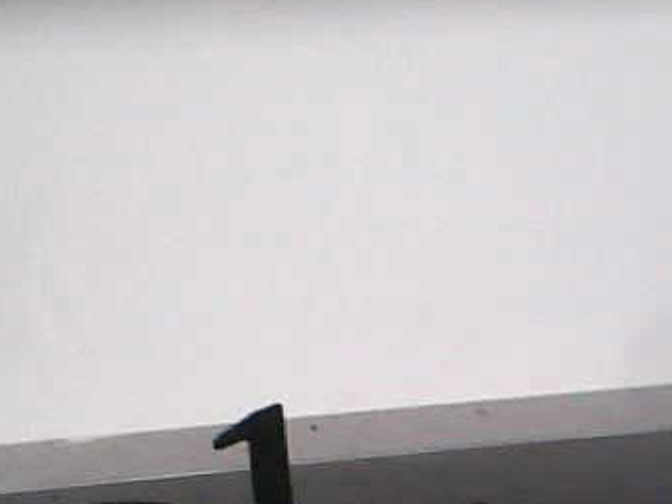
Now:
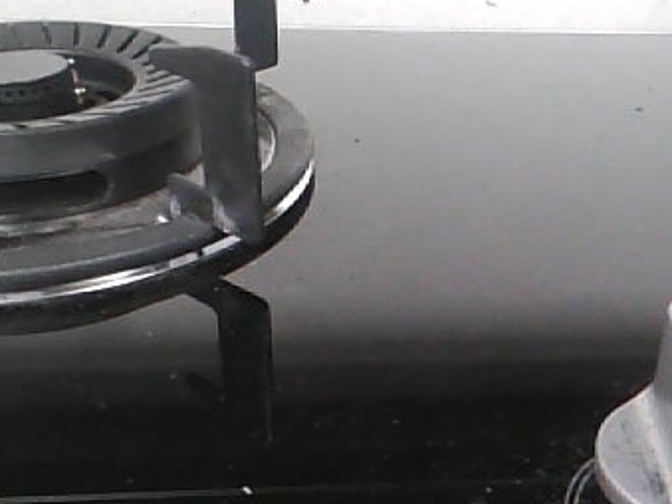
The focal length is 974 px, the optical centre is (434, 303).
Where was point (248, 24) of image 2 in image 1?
[265, 487]
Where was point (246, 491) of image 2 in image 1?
out of view
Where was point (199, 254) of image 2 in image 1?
out of view
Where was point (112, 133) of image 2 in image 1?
out of view
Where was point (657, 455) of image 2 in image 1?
out of view
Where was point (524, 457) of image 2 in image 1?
out of view
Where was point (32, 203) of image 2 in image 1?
out of view
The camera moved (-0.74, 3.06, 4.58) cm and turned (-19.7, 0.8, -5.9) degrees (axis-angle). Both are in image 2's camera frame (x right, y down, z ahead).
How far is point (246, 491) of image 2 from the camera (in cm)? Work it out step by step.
Match in image 1: out of view, so can't triangulate
Depth ≈ 20.7 cm
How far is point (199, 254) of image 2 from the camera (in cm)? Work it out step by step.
Match in image 1: out of view, so can't triangulate
Depth ≈ 28.0 cm
